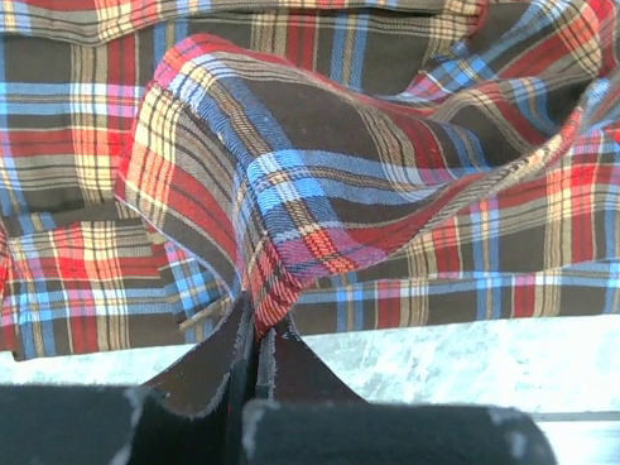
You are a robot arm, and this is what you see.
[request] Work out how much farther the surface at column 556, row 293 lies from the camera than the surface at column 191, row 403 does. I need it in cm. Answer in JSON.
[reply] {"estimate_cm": 35}
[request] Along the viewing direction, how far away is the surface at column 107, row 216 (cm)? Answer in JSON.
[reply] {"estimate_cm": 34}
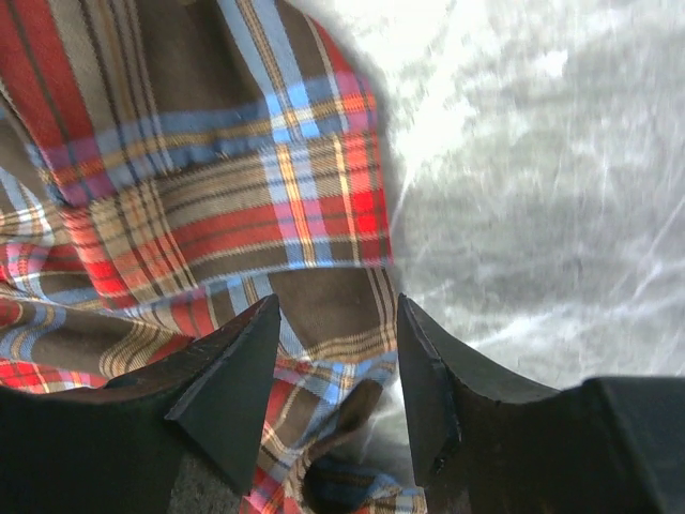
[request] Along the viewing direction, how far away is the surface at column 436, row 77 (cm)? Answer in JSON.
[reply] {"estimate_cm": 16}
